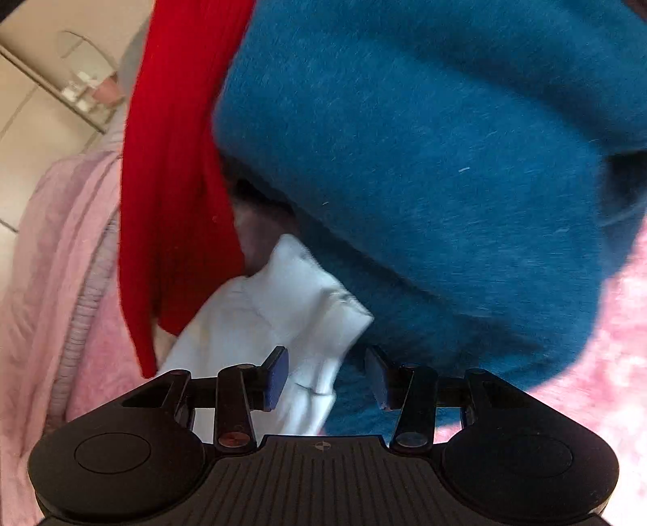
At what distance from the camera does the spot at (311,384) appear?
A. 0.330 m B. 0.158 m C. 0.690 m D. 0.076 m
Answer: B. 0.158 m
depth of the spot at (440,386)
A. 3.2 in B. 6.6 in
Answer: A. 3.2 in
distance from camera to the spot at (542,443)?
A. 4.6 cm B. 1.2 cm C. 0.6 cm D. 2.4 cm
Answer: A. 4.6 cm
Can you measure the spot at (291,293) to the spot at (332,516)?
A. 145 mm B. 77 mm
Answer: A. 145 mm
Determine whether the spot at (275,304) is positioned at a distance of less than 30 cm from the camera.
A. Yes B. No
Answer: A. Yes
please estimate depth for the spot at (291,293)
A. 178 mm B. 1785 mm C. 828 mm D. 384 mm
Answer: A. 178 mm
